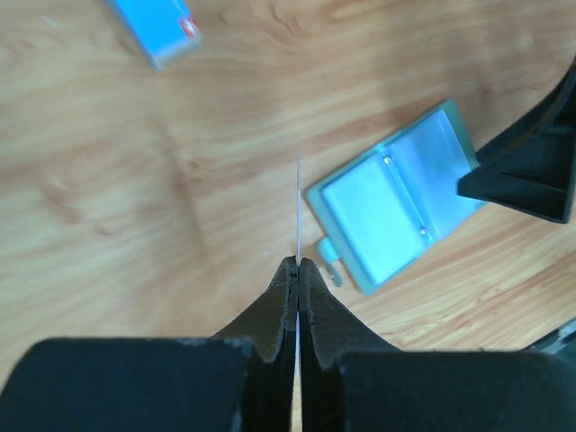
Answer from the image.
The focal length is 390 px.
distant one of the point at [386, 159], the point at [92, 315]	point at [386, 159]
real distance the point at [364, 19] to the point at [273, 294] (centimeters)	29
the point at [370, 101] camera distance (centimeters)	32
